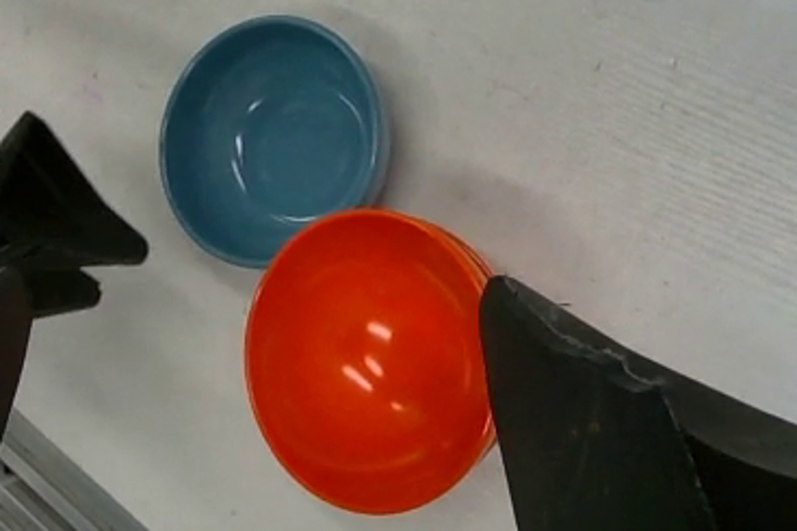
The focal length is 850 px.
Prompt: Which direction of camera yaw, left or right, would take the glossy blue round bowl located at (x=276, y=128) farther from the middle of the image?
Response: Right

Prompt: Which half of the picture would contain the part of the glossy blue round bowl located at (x=276, y=128), left or right, after a flip that keeps the left and right edges where they are?
Response: Left

